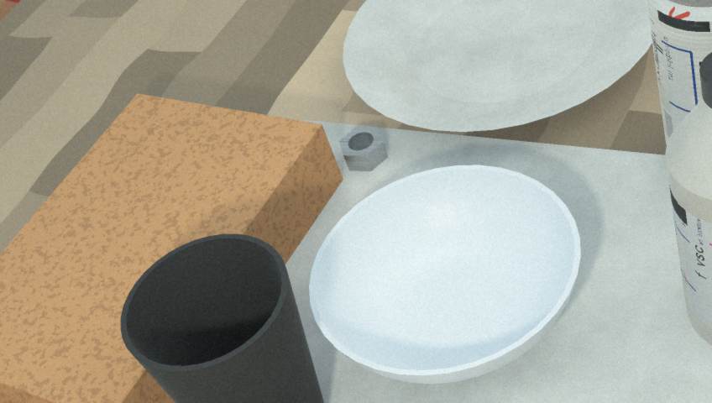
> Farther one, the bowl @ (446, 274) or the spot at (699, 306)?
bowl @ (446, 274)
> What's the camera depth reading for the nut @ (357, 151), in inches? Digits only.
29.9
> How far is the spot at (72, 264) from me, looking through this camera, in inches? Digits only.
27.7
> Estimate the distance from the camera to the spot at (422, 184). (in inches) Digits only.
27.2
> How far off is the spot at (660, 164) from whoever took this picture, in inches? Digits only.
27.6
